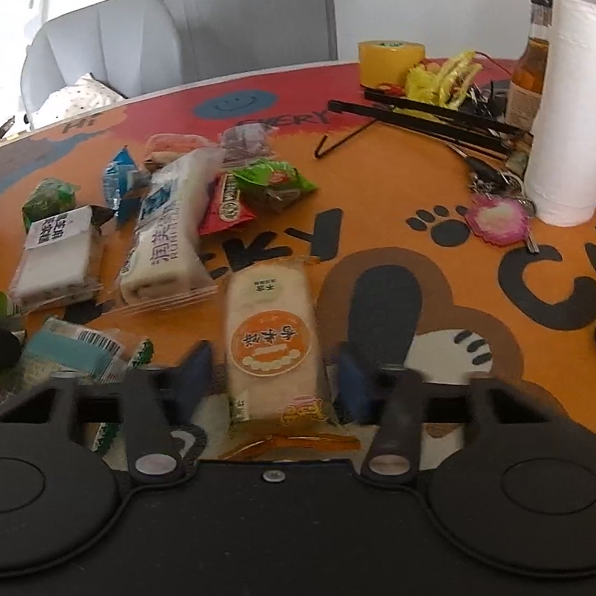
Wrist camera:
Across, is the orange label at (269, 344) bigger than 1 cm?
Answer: Yes.
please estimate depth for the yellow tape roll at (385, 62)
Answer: 40.1 cm.
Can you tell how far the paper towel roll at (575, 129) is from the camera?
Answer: 17.7 cm.
